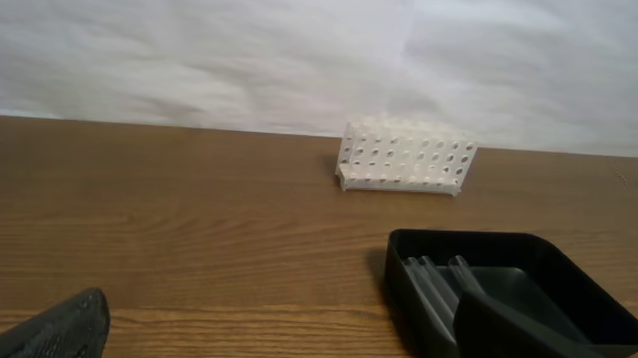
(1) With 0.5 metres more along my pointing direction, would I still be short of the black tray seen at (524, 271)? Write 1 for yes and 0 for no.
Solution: 0
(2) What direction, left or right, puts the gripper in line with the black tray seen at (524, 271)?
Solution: right
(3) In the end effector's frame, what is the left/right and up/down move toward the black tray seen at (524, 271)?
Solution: 0.258 metres right / 0.184 metres down
